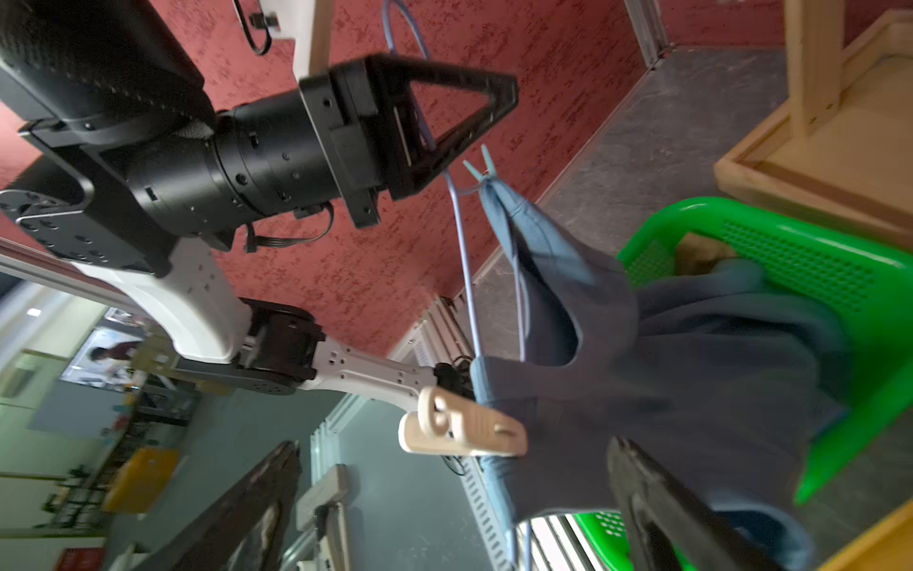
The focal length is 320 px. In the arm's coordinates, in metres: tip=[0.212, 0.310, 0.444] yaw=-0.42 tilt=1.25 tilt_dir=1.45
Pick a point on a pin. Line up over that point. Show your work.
Pin: at (462, 429)
Where the gripper would land: (583, 495)
Gap right in the image ~ -0.015 m
Gap up in the image ~ 0.015 m
Image right, in the arm's axes = (cos(yaw), sin(yaw)) = (cos(-0.42), sin(-0.42)) = (0.913, -0.408)
Image up, in the arm's axes = (-sin(yaw), cos(yaw)) = (0.408, 0.913)
Move = gap right * image right + gap up * image up = -0.015 * (0.913, -0.408) + 0.015 * (0.408, 0.913) = (-0.008, 0.020) m
Goal = tip + move = (0.212, 0.310) + (-0.008, 0.020) = (0.204, 0.330) m
Length of the move = sqrt((-0.008)**2 + 0.020**2) = 0.022 m
Lined up to begin with (within 0.02 m)? 0.022 >= 0.02, so no
